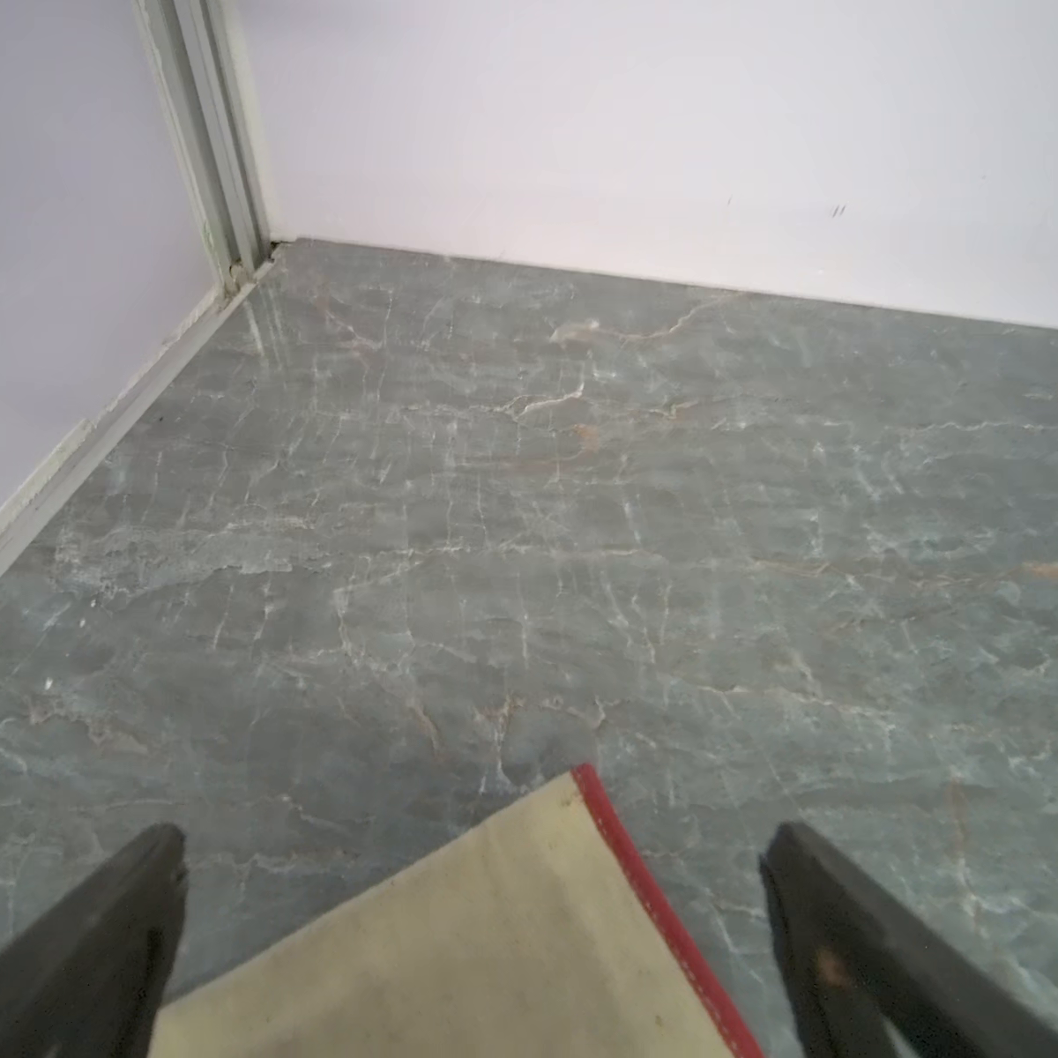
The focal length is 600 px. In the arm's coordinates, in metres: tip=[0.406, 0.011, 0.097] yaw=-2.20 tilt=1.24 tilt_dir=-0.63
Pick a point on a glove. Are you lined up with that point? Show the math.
Glove: at (435, 935)
Going straight down, the gripper lands at: (461, 959)
Gap right in the image ≈ -0.006 m
Gap up in the image ≈ 0.005 m
Image right, in the arm's axes = (cos(yaw), sin(yaw)) = (cos(-2.20), sin(-2.20)) = (-0.589, -0.808)
Image up, in the arm's axes = (-sin(yaw), cos(yaw)) = (0.808, -0.589)
Move = gap right × image right + gap up × image up = -0.006 × (-0.589, -0.808) + 0.005 × (0.808, -0.589) = (0.008, 0.002) m
Goal = tip + move = (0.406, 0.011) + (0.008, 0.002) = (0.414, 0.013) m
Length of the move = √(0.008² + 0.002²) = 0.008 m
Lined up (within 0.02 m)? 0.008 < 0.02, so yes
